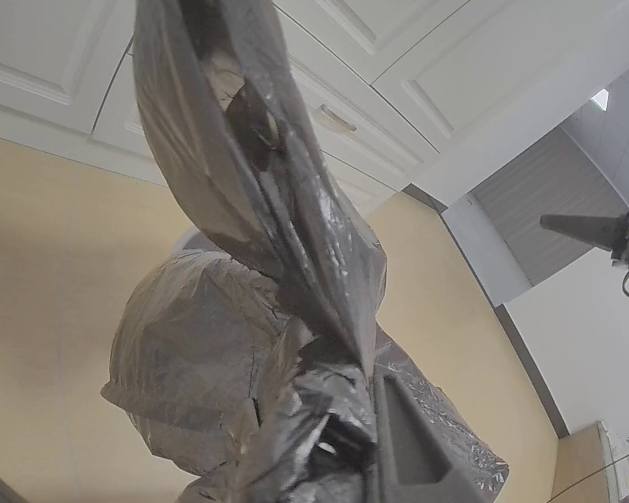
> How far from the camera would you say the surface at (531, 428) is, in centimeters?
129.3 centimeters.
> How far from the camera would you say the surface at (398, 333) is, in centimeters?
96.3 centimeters.
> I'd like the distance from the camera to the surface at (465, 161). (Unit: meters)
1.833 meters.
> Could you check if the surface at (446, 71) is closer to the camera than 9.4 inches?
No.
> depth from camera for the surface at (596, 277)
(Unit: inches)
58.1 inches.
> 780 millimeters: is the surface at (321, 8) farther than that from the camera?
No.
